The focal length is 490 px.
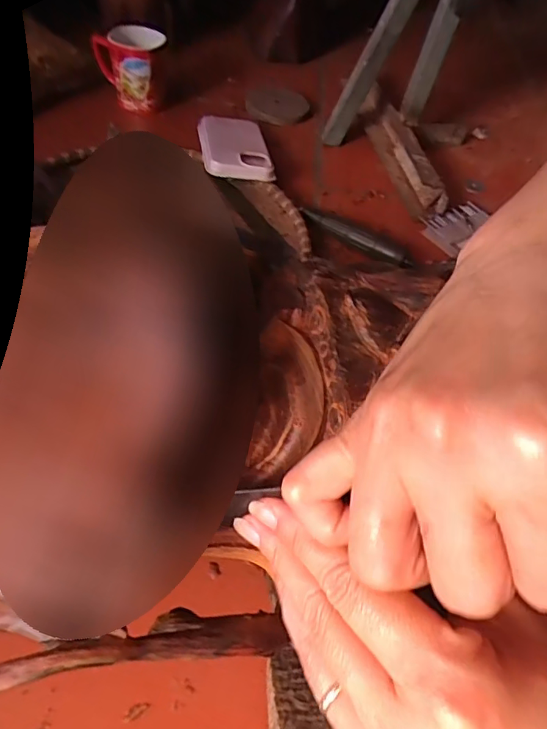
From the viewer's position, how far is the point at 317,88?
0.819 meters

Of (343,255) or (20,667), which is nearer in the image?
(20,667)

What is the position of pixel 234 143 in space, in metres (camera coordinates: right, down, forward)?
(-0.052, -0.297, 0.654)

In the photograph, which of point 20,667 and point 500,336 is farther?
point 20,667

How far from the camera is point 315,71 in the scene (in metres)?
0.807

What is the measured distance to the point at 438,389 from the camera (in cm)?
12.4

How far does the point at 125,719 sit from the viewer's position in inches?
11.84

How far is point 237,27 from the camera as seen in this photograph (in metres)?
0.869

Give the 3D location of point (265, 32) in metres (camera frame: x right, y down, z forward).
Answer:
(-0.014, -0.574, 0.842)

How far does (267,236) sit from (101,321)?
404 mm

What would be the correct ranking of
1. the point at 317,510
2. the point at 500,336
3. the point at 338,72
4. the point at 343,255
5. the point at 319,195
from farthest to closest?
1. the point at 338,72
2. the point at 319,195
3. the point at 343,255
4. the point at 317,510
5. the point at 500,336

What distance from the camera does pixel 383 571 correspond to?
0.133 metres

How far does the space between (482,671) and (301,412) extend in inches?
4.74

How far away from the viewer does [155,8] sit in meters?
0.851

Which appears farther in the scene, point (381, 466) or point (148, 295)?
point (148, 295)

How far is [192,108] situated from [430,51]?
0.357 m

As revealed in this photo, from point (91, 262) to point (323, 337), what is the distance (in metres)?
0.106

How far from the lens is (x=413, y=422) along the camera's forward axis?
122 mm

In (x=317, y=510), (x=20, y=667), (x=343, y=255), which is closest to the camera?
(x=317, y=510)

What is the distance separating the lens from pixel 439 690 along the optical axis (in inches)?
4.82

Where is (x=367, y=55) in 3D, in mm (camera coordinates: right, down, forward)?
(122, -400, 630)

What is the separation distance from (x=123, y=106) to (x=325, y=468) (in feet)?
2.490

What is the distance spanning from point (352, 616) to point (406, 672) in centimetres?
2.1
